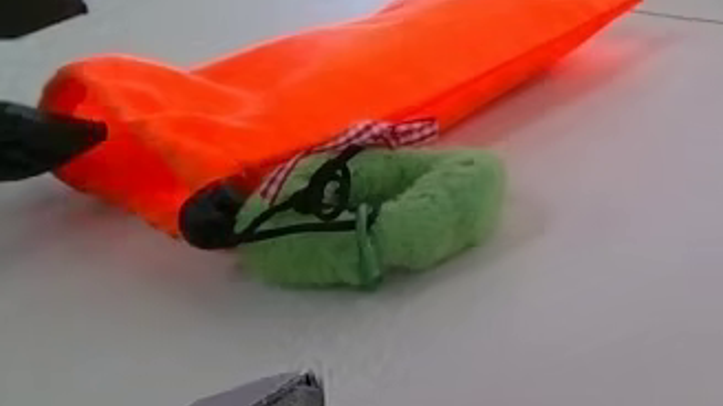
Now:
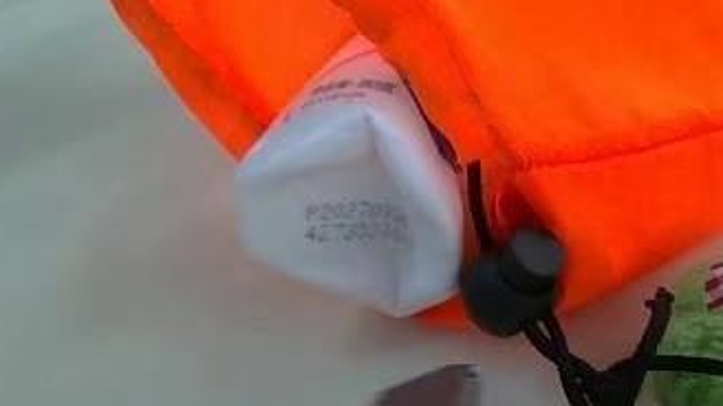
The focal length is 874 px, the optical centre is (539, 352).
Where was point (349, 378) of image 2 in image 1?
[150, 276]
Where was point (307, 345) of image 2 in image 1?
[124, 270]
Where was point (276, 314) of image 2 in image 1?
[103, 262]
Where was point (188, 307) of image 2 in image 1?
[44, 273]
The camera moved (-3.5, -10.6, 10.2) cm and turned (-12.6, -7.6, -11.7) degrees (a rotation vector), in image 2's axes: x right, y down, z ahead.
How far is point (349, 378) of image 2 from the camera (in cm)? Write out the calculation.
In image 1: (150, 276)
Lens distortion: small
Without the rotation = (150, 276) rotated by (12.6, 7.6, 11.7) degrees = (308, 17)
Shift in y = 17 − 378 = -361 px
Pixels from centre = 17 − 352 = -335 px
Depth = (focal length × move down − pixels from centre × move ahead) ÷ shift = (874 × (-10.6) − (-335) × 10.2) ÷ (-361) = (-9264.4 − (-3417)) ÷ (-361) = -5847.4 ÷ (-361) = 16.2 cm
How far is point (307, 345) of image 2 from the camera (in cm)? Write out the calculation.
In image 1: (124, 270)
Lens distortion: small
Without the rotation = (124, 270) rotated by (12.6, 7.6, 11.7) degrees = (284, 6)
Shift in y = 6 − 345 = -339 px
Pixels from centre = 6 − 352 = -346 px
Depth = (focal length × move down − pixels from centre × move ahead) ÷ shift = (874 × (-10.6) − (-346) × 10.2) ÷ (-339) = (-9264.4 − (-3529.2)) ÷ (-339) = -5735.2 ÷ (-339) = 16.9 cm
